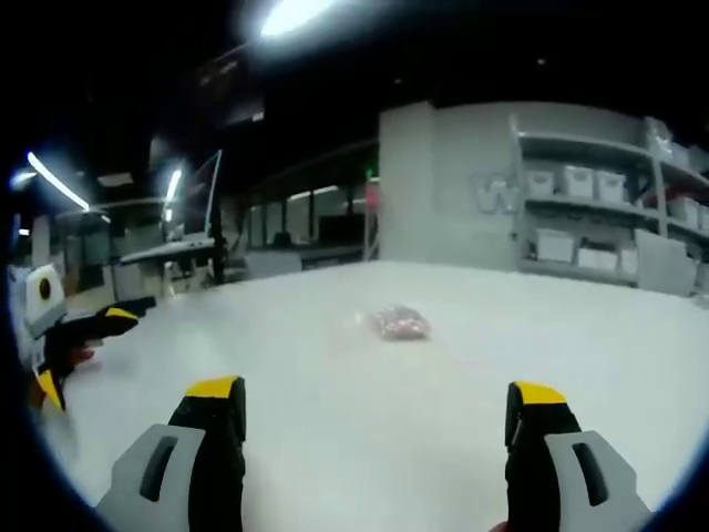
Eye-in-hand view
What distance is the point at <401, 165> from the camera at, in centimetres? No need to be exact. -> approximately 291 centimetres
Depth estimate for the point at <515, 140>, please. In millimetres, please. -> approximately 1561 millimetres
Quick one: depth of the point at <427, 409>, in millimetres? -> approximately 161 millimetres
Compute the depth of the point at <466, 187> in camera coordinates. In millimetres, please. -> approximately 2494 millimetres
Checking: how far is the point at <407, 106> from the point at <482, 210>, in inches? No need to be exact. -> approximately 72 inches
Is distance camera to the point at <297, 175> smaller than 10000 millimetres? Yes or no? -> yes
